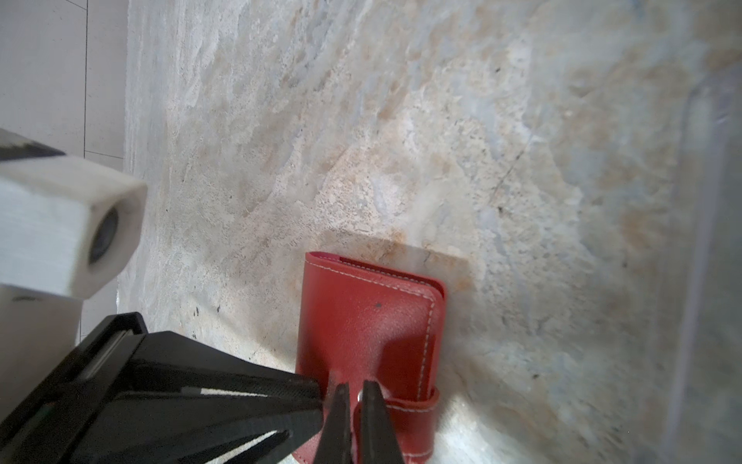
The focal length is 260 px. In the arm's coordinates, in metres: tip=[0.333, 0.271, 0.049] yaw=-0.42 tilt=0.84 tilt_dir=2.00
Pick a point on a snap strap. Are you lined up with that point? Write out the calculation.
Snap strap: at (413, 405)
Where the gripper would land if lowered straight down: (400, 370)
Error right in the picture ≈ 0.018 m
Error up in the picture ≈ -0.001 m
Picture right, in the arm's axes = (cos(yaw), sin(yaw)) = (cos(-0.42), sin(-0.42)) = (0.913, -0.408)
Picture up, in the arm's axes = (-sin(yaw), cos(yaw)) = (0.408, 0.913)
Move = error right · picture right + error up · picture up = 0.018 · (0.913, -0.408) + (-0.001) · (0.408, 0.913) = (0.016, -0.008) m
Goal = tip + move = (0.333, 0.271) + (0.016, -0.008) = (0.349, 0.263) m
Distance to move = √(0.016² + (-0.008)²) = 0.018 m
Lined up (within 0.02 m)? 0.018 < 0.02, so yes
